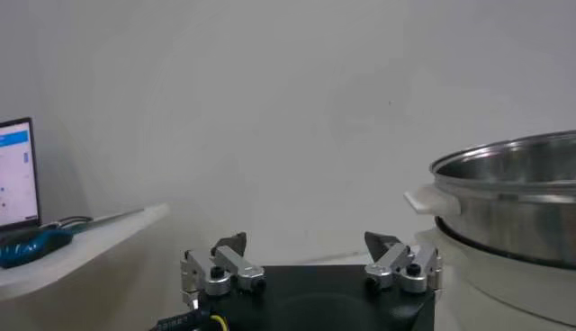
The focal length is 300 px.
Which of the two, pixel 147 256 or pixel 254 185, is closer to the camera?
pixel 254 185

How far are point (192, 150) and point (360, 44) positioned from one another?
0.438 meters

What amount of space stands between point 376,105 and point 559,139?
1.000ft

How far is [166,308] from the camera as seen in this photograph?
0.745 meters

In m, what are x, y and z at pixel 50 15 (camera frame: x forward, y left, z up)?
(0.667, 0.547, 0.347)

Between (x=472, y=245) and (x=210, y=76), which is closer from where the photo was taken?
(x=472, y=245)

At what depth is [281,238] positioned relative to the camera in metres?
0.696

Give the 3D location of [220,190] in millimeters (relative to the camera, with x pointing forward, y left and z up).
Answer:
(691, 165, -51)

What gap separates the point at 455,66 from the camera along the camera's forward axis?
0.601 m

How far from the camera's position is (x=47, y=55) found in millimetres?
682

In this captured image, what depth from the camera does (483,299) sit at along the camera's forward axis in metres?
0.319

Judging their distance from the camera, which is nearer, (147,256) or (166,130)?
(166,130)

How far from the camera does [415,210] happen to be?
0.343 m

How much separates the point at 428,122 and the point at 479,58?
15.7cm

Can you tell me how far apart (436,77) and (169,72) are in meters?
0.577

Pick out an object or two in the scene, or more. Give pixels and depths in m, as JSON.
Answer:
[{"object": "lit screen", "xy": [18, 170], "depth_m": 0.641}]

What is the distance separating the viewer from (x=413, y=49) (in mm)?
605

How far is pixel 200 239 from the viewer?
0.714 metres
